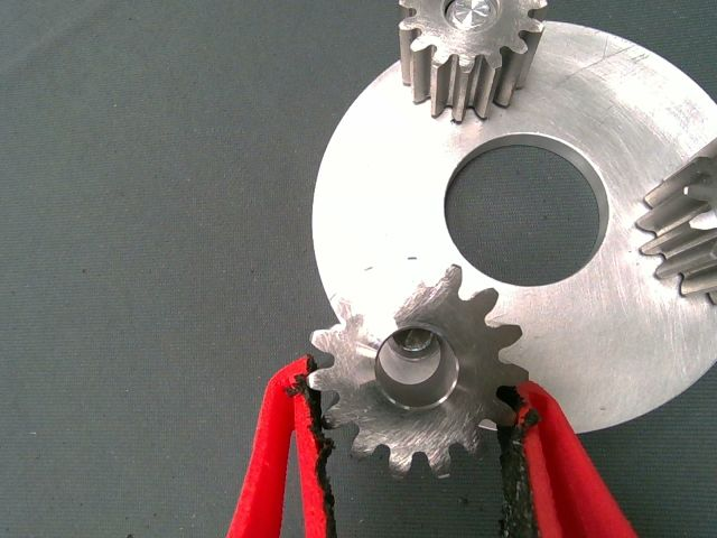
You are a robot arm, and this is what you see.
(1) Give the depth of point (616, 173) relative to the camera. I need it in m.
Solution: 0.136m from the camera.
(2) Taking 0.037m as the threshold, is point (541, 424) beyond it from the camera?
Solution: yes
(3) the depth at point (504, 42) (m)?
Solution: Point (504, 42) sits about 0.120m away.
(4) Looking at this photo, what's the depth of the disc at (559, 303) (m)?
Solution: About 0.131m.
(5) Depth ordering question: point (456, 360) in front of point (141, 473) relative to the camera?
Solution: yes
(6) Can you tell how far point (510, 154) is from the camera (m)?
Solution: 0.147m from the camera.
